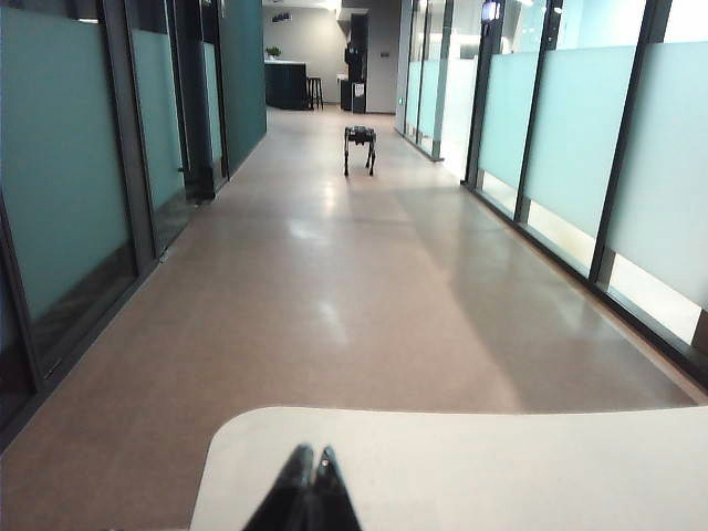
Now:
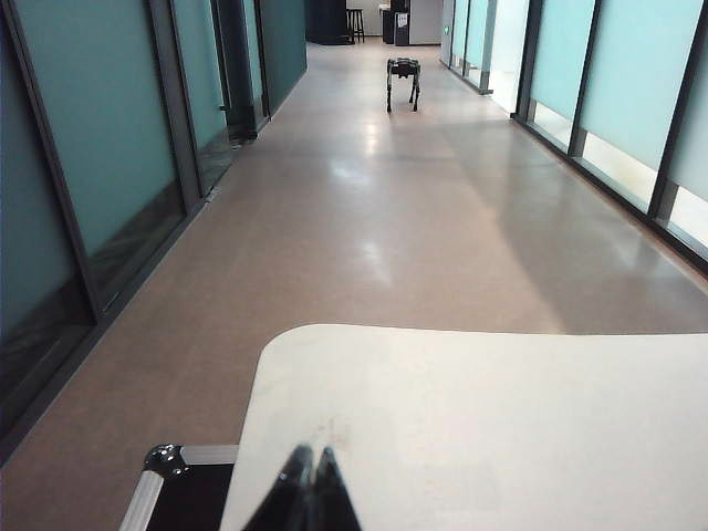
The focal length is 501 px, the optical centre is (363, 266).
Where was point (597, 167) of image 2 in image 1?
[541, 233]
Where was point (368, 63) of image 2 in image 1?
[327, 128]
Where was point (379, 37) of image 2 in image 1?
[337, 104]
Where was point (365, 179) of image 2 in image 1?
[322, 241]
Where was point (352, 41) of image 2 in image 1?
[311, 107]
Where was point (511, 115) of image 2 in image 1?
[461, 182]
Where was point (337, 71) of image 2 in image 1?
[296, 135]
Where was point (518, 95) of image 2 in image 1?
[467, 164]
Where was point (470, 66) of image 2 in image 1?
[423, 135]
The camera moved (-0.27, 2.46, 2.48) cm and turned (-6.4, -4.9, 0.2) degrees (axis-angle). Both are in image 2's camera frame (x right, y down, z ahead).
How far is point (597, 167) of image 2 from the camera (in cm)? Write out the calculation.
Match in image 1: (541, 233)
Lens distortion: small
Corrected for the turn = (541, 233) rotated by (6.4, 4.9, -0.2) degrees = (594, 173)
Shift in y = 173 − 167 = 6 px, too small to triangulate
Depth by eye ≈ 307.1 cm
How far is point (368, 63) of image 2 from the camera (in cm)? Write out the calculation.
Match in image 1: (327, 128)
Lens distortion: small
Corrected for the turn = (327, 128) rotated by (6.4, 4.9, -0.2) degrees = (369, 66)
Shift in y = 66 − 63 = 3 px, too small to triangulate
Depth by eye ≈ 704.2 cm
